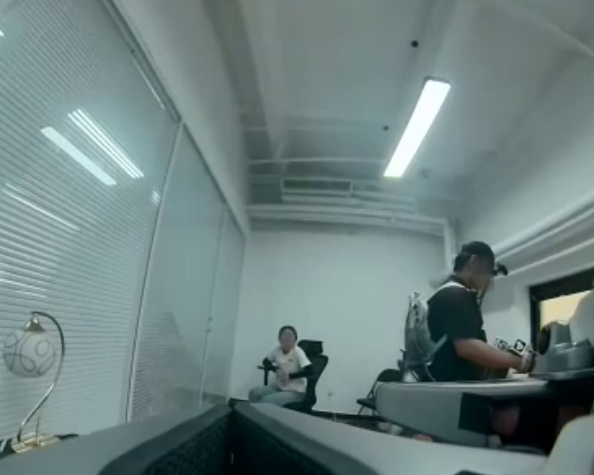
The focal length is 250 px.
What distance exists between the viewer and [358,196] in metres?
3.403

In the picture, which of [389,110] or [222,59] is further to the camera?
[389,110]

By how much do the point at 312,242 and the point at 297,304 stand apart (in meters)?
0.914

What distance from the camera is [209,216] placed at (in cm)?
197.5

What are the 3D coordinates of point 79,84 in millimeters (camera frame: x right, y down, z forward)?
(-724, -598, 610)

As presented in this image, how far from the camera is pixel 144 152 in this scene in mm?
1052

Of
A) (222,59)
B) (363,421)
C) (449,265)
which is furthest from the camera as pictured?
(449,265)

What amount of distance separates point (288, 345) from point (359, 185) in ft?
7.576

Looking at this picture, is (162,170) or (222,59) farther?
(222,59)

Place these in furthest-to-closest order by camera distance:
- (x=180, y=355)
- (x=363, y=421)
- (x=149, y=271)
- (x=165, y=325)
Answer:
(x=363, y=421)
(x=180, y=355)
(x=165, y=325)
(x=149, y=271)

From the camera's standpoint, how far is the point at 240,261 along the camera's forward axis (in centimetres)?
314.3

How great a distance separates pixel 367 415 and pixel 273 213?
9.724 feet

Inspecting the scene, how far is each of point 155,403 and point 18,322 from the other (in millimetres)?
978

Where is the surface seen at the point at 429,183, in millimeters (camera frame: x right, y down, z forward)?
(1875, -778, 3455)

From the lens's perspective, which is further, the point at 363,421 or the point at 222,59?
the point at 363,421

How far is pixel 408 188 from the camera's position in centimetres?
359.8

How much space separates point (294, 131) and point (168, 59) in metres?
1.925

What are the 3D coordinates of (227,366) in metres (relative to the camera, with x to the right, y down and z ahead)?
(-0.771, 1.517, 2.551)

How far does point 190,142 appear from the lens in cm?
157.1

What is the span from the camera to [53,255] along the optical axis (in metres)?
0.532

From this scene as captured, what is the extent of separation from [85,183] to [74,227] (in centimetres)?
17.3

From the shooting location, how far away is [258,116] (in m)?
2.875

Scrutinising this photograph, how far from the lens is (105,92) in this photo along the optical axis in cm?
75.0
